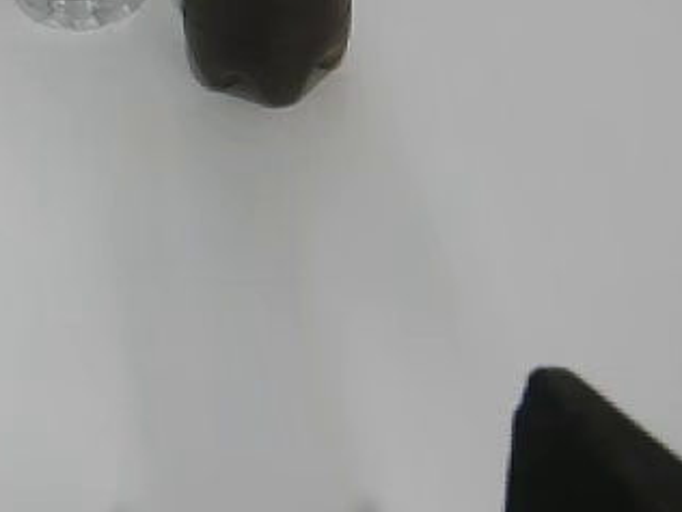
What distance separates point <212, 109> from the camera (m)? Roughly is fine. 0.36 m
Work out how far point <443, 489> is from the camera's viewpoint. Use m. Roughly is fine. 0.28 m
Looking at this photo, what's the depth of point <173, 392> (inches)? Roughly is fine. 12 in
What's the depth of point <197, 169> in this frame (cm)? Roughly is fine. 34 cm
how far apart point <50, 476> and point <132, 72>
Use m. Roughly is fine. 0.15 m
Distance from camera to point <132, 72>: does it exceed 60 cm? nope
